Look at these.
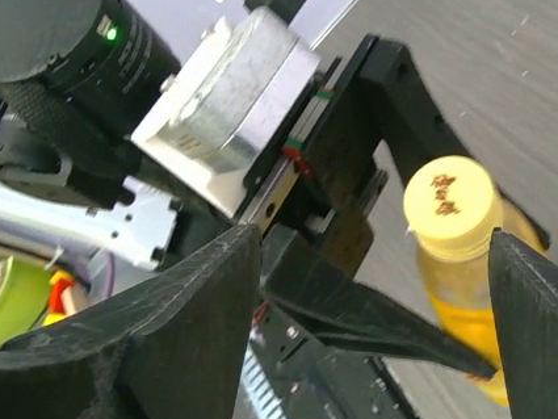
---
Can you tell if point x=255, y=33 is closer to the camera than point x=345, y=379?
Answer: yes
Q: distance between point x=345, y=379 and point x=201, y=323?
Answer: approx. 44.8 cm
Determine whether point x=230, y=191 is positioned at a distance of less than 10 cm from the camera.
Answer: no
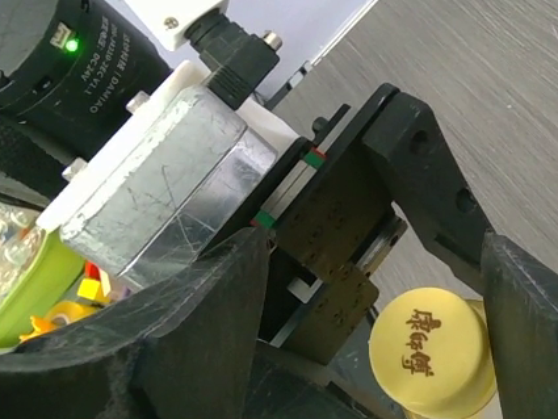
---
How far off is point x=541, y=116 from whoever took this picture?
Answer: approx. 47.1 cm
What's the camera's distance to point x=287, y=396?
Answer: approx. 17.6 cm
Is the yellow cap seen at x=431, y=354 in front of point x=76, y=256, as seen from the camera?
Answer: yes
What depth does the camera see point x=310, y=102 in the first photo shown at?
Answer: approx. 21.5 cm
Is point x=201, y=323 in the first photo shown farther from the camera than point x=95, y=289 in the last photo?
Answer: no
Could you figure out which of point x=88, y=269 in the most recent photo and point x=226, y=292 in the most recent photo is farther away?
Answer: point x=88, y=269 in the most recent photo
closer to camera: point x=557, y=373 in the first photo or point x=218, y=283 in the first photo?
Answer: point x=557, y=373 in the first photo
